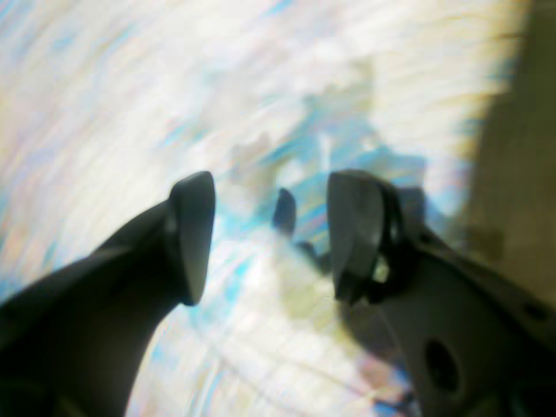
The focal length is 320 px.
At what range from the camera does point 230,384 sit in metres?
0.253

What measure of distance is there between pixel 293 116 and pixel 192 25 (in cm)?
10.0

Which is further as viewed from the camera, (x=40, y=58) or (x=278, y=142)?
(x=40, y=58)

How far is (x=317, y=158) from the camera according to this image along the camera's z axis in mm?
202

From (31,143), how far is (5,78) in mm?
68

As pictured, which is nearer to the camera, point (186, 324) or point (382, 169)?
point (382, 169)

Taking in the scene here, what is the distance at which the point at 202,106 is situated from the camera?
0.745 ft

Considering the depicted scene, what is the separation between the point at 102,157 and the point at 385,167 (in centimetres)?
22.9

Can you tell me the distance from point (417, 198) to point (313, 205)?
0.206 ft

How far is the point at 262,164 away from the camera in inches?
8.51

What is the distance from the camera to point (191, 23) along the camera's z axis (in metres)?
0.221

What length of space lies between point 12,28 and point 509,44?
15.55 inches

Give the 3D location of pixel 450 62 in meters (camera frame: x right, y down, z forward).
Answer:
(0.093, -0.078, 0.168)

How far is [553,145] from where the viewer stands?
0.156m

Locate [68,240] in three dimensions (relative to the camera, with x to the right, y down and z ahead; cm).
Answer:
(-19.8, 3.0, 29.9)

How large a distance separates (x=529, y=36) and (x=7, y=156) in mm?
430

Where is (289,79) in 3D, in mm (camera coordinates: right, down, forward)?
(8, -82, 201)

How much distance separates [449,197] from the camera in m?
0.177

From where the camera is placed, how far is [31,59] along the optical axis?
11.26 inches

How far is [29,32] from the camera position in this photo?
28.3 cm

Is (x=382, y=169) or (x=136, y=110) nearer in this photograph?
(x=382, y=169)
